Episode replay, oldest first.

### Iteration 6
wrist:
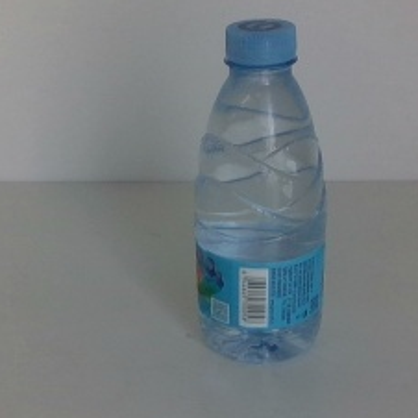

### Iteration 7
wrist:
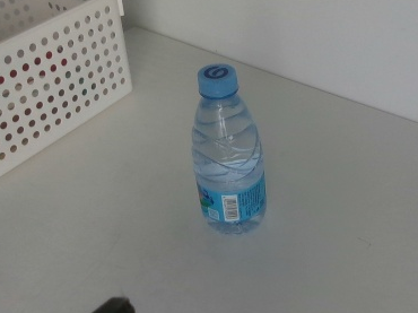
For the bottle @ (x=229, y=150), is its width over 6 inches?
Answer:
no
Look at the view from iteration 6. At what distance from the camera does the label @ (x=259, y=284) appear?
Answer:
Approximately 15.1 inches.
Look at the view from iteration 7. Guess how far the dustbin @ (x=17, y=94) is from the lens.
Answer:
Approximately 21.5 inches.
